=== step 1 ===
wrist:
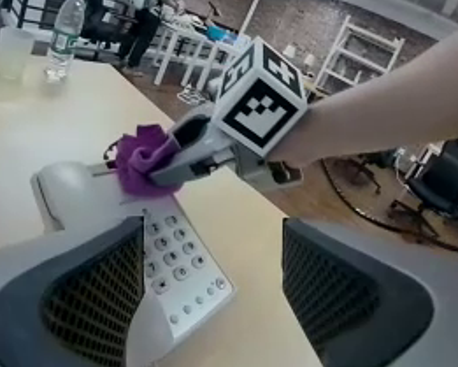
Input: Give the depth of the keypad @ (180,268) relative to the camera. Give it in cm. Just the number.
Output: 29.3
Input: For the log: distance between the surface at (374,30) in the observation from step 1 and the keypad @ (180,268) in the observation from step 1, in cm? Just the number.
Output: 535.5
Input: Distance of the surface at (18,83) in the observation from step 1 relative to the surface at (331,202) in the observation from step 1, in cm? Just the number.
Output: 280.3
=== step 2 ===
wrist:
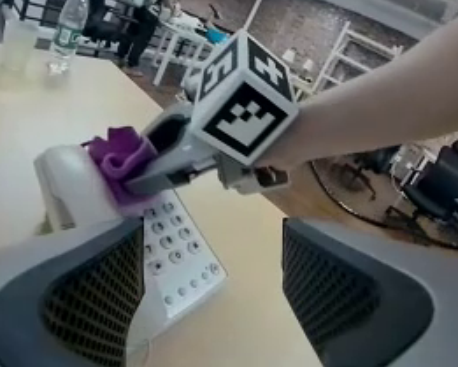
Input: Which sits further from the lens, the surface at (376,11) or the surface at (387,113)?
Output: surface at (376,11)
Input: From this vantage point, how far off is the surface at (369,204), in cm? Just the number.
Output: 331.2
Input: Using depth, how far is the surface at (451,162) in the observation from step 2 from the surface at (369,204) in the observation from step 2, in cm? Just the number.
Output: 111.0
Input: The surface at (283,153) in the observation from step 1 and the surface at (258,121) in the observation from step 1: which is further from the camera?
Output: surface at (283,153) in the observation from step 1
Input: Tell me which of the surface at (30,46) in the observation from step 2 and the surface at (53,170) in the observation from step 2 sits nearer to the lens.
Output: surface at (53,170) in the observation from step 2
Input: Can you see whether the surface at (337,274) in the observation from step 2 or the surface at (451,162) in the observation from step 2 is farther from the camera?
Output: surface at (451,162) in the observation from step 2
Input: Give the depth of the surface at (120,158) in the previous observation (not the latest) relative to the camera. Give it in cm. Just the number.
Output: 30.3
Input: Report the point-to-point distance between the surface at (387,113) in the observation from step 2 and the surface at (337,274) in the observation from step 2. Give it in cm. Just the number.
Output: 19.1
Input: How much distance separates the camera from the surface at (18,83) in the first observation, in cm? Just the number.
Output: 44.0
